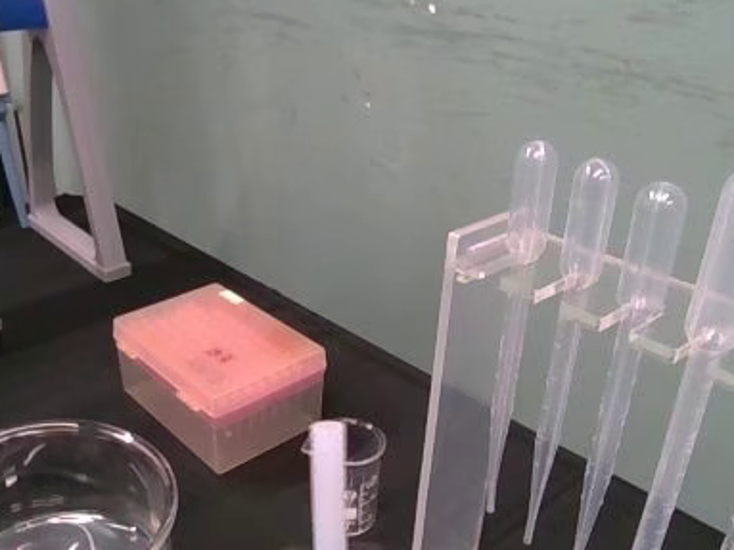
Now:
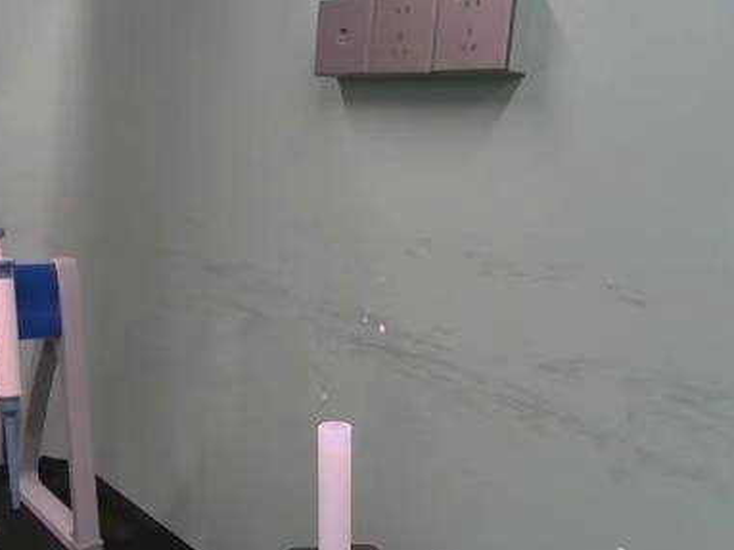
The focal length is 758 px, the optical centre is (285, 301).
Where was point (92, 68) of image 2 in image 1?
out of view
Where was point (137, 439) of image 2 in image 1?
[172, 189]
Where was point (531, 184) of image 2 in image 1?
out of view
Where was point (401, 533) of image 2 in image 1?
hidden
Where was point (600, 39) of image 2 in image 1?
out of view
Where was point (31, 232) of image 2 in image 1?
out of view
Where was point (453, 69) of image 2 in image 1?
out of view
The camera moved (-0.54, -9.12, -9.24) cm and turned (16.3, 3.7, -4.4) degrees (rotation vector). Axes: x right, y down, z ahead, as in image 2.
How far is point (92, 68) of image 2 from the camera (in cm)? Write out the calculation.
Match in image 1: out of view, so can't triangulate
Depth by eye ≈ 137.9 cm
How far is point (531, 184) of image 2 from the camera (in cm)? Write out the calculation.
Match in image 1: out of view, so can't triangulate
Depth by eye ≈ 73.7 cm
